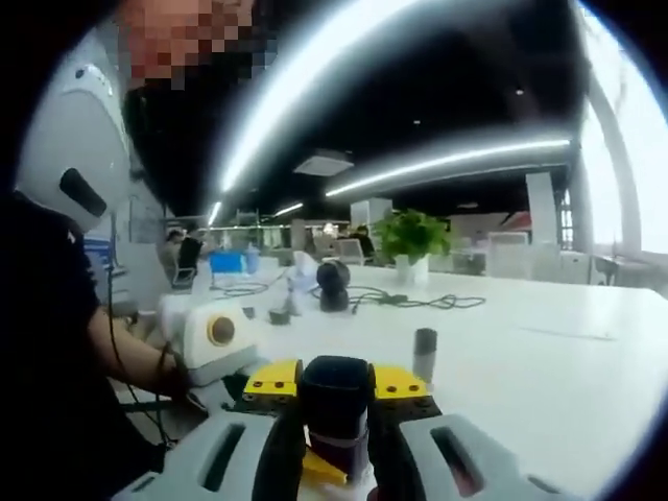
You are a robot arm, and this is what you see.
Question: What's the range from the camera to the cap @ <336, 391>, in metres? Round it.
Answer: Depth: 0.08 m.

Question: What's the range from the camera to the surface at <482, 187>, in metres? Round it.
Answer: Depth: 3.95 m.

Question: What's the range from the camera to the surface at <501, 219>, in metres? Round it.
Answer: Depth: 3.82 m.

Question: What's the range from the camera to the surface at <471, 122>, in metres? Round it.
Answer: Depth: 2.28 m.

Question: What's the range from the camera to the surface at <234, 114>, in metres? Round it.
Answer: Depth: 2.10 m.

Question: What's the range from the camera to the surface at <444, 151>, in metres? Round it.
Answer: Depth: 3.23 m.

